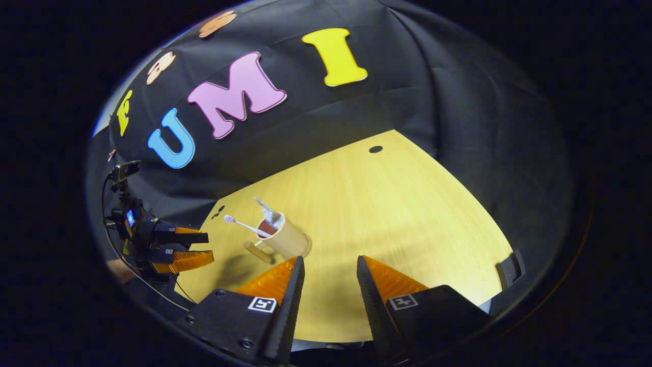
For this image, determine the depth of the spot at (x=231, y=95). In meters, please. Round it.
It's 0.45 m away.
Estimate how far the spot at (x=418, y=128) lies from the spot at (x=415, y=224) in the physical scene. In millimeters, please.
Just about 507 mm.
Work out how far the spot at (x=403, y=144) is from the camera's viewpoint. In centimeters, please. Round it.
51 cm.
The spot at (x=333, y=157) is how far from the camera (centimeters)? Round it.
Roughly 66 cm.
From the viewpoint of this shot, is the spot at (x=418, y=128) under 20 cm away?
No
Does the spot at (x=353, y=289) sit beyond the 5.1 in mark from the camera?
Yes
